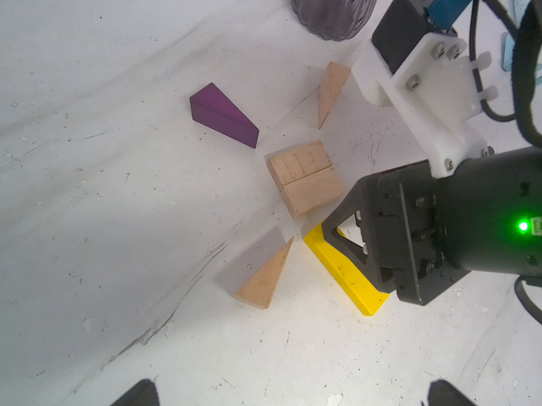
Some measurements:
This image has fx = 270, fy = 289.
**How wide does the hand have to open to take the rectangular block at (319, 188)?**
30 millimeters

